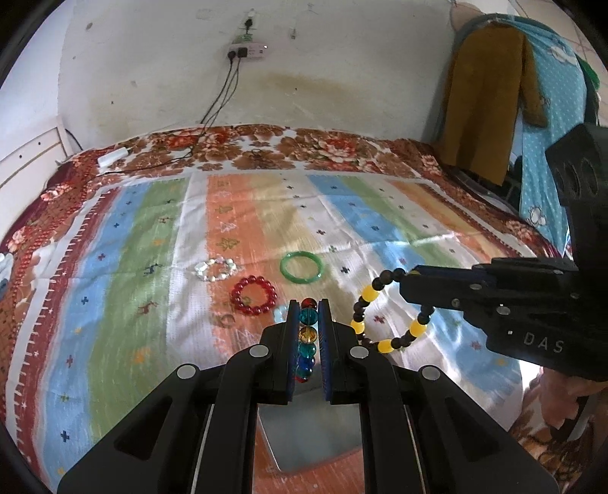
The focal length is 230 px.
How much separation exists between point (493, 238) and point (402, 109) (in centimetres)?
88.1

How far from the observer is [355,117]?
105.0 centimetres

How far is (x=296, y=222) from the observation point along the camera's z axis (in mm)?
505

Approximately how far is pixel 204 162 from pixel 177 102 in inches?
15.18

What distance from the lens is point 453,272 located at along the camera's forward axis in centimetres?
12.4

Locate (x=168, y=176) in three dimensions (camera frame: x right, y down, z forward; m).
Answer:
(-0.441, -0.237, 0.619)

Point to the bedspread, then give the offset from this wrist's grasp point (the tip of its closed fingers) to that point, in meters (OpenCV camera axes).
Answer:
(151, 266), offset (-0.267, -0.009, 0.204)

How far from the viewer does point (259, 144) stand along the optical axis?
87.5 cm

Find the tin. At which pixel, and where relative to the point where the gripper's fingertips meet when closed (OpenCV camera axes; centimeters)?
(304, 436), offset (-0.4, 15.7, 5.4)

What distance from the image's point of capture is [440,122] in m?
1.148

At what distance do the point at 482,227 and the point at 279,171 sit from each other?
768mm

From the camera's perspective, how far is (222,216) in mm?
489

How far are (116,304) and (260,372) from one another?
33.7 centimetres

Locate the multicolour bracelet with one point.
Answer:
[307,334]

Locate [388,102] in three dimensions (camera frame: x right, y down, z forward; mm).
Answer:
(434, -803, 1028)

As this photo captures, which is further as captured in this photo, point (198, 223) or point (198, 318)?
point (198, 223)

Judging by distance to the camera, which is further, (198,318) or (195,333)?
(198,318)

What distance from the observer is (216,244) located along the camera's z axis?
41.3 cm

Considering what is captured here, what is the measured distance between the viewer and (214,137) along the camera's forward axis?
0.851m
